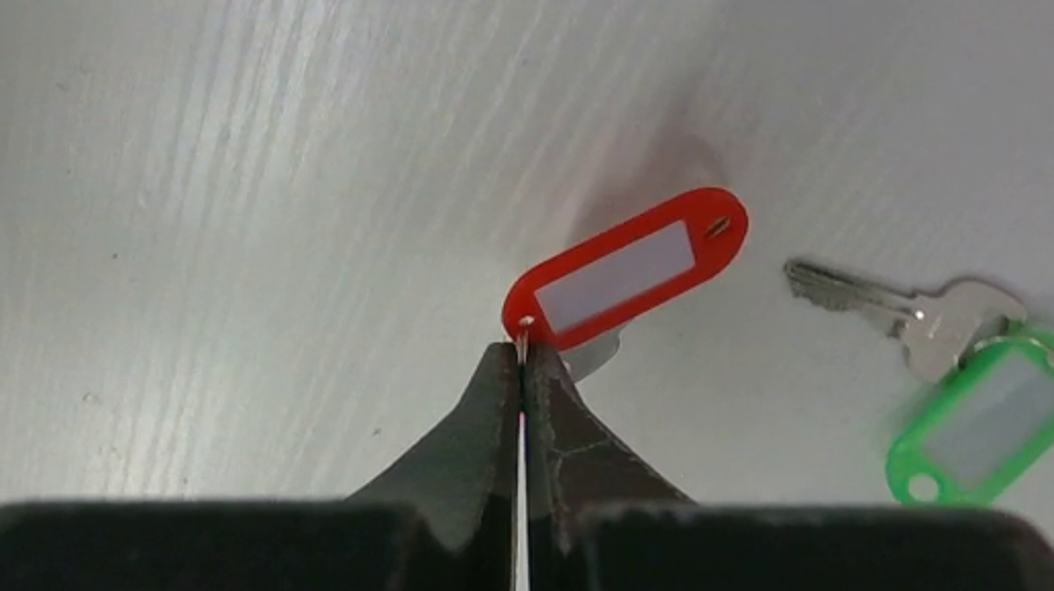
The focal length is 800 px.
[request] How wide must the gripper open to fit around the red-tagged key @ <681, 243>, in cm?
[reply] about 1.7 centimetres
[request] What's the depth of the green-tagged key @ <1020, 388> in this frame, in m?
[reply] about 0.165 metres
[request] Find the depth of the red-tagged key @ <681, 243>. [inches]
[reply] about 5.7 inches
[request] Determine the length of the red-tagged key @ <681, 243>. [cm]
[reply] about 4.8 centimetres
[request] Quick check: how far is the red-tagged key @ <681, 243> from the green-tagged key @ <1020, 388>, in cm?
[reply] about 8.3 centimetres
